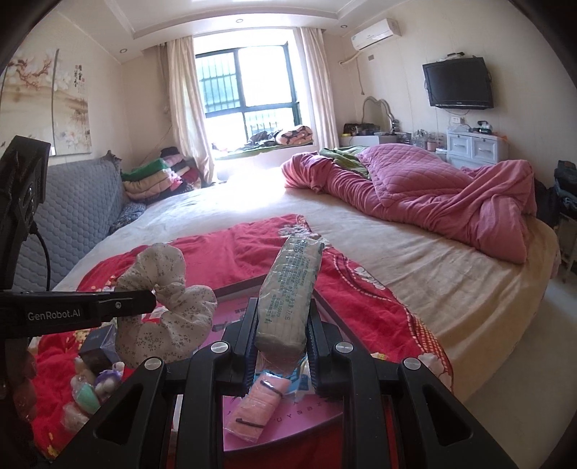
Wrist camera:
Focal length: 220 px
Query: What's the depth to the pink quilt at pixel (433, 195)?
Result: 59.0 cm.
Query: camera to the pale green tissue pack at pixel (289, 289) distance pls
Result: 10.9 cm.
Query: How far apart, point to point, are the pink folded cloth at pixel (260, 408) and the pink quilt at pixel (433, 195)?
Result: 72.8 cm.
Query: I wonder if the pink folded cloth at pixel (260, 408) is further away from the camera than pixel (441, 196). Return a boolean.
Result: False
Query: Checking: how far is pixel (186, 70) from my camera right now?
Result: 195.6 cm.
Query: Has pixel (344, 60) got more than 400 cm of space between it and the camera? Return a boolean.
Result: False
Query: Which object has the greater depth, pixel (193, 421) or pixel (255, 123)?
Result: Pixel (255, 123).
